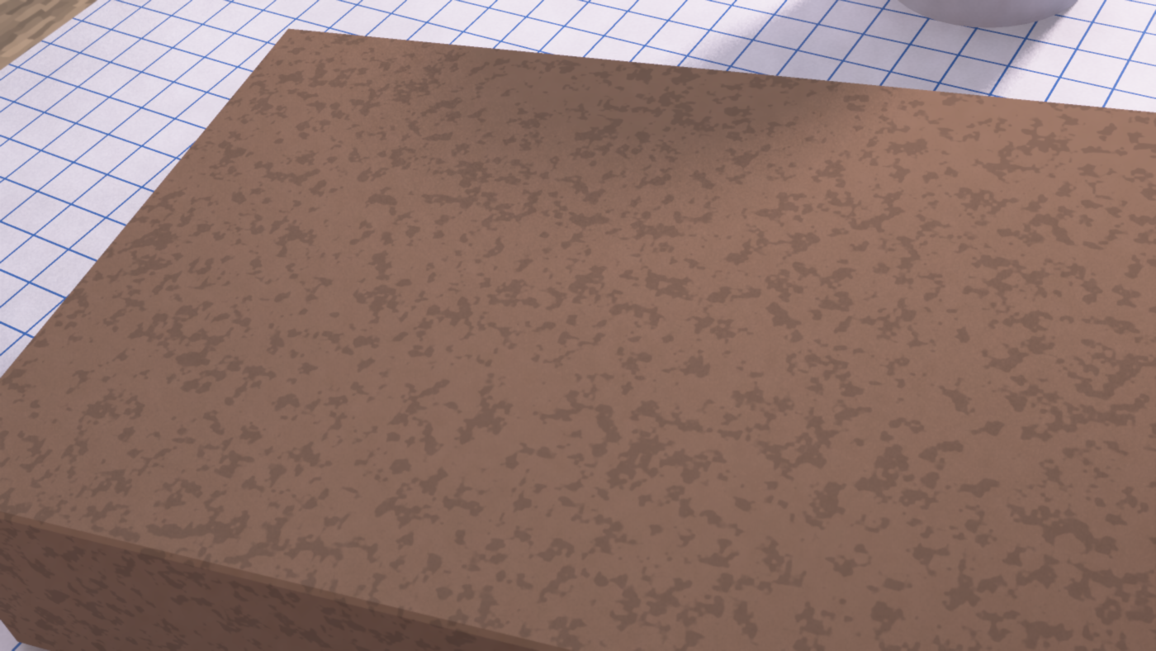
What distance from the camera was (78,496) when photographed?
0.697 ft

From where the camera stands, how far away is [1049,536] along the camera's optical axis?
0.610 feet

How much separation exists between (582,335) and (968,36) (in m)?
0.175

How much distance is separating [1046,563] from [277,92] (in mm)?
182

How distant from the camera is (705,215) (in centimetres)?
24.1

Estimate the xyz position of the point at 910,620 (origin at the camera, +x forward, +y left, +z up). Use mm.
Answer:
(179, -44, -39)

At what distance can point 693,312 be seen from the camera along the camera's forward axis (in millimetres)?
224

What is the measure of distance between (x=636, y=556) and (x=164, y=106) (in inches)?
9.20

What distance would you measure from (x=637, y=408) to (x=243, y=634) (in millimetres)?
71

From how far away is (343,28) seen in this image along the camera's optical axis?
38.6 centimetres

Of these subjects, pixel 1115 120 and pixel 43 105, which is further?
pixel 43 105

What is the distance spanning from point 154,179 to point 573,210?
147 millimetres

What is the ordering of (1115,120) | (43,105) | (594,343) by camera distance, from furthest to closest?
(43,105) > (1115,120) > (594,343)

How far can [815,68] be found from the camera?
13.58 inches

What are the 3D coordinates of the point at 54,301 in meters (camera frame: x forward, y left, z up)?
(0.317, 0.123, 0.006)

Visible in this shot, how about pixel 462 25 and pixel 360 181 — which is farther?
pixel 462 25

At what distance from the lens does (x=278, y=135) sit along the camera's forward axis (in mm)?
274

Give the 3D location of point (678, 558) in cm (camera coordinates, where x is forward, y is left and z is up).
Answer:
(19.1, -1.4, -3.3)

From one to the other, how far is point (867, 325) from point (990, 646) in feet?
0.196

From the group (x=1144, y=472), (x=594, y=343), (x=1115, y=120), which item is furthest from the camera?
(x=1115, y=120)

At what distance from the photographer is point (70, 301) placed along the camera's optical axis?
0.807ft

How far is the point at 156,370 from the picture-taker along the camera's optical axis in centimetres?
23.0

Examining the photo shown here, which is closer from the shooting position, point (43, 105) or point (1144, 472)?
point (1144, 472)
